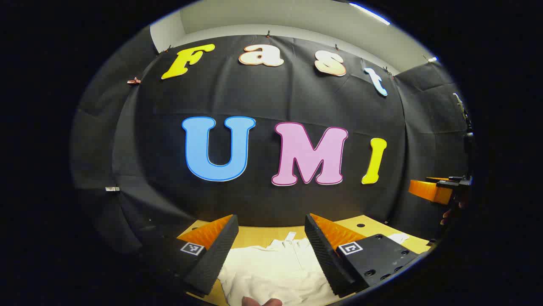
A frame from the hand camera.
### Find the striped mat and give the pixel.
I'd need a view that shows the striped mat, and this one doesn't.

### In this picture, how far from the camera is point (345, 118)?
23.2 in

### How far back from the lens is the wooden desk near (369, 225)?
21.5 in

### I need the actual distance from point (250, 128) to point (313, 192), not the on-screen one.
17.5 in

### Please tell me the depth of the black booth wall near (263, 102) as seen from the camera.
22.1 in

